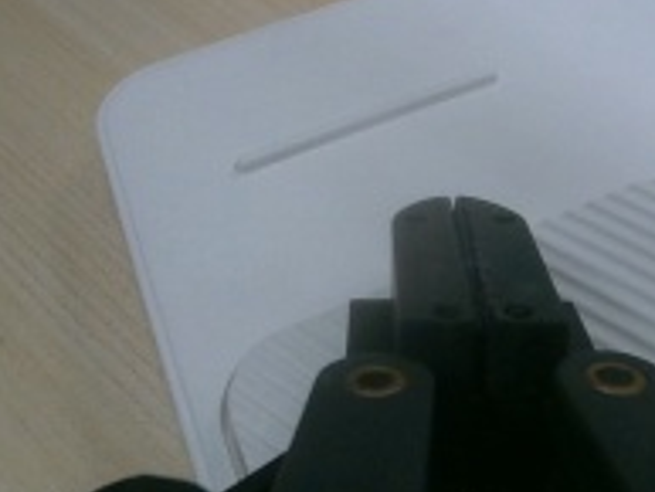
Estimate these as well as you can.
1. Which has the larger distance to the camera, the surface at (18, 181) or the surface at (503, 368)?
surface at (18, 181)
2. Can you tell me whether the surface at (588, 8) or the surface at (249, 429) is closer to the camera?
surface at (249, 429)
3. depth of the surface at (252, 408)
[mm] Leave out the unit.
96
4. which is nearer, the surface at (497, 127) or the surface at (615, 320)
surface at (615, 320)
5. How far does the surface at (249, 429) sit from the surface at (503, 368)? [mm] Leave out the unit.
35
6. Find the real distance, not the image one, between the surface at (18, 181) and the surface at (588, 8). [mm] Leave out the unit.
135
